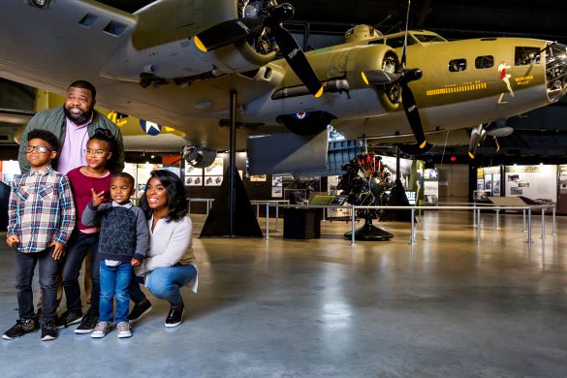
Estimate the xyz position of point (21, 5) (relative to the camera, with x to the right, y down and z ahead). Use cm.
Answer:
(-383, -269, 663)

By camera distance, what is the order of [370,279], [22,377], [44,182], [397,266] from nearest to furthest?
[22,377] → [44,182] → [370,279] → [397,266]

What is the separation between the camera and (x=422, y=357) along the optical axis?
3074 millimetres

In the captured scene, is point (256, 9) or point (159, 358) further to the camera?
point (256, 9)

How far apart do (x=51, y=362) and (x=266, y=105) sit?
8.31 meters

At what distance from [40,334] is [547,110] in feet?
116

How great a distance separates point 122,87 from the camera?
9675 mm

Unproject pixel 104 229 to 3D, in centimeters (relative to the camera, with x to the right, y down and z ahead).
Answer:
(-131, 29, 335)

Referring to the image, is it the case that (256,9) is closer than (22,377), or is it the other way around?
(22,377)

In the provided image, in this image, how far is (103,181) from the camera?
3.50 m

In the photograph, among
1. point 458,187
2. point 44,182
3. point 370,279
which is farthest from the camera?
point 458,187

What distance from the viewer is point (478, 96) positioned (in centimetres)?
978

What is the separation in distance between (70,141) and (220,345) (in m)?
1.99

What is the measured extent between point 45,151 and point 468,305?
13.2 ft

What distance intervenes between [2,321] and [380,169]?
8865mm

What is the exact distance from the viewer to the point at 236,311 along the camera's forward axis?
13.9ft

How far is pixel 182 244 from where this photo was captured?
355 cm

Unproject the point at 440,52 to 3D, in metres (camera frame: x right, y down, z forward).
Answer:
(3.51, -3.04, 10.13)

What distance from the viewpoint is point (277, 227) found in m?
14.8

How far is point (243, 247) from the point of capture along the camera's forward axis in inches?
355

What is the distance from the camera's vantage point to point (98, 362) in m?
2.89

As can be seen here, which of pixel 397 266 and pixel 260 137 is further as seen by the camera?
pixel 260 137

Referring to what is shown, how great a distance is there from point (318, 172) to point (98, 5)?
619cm
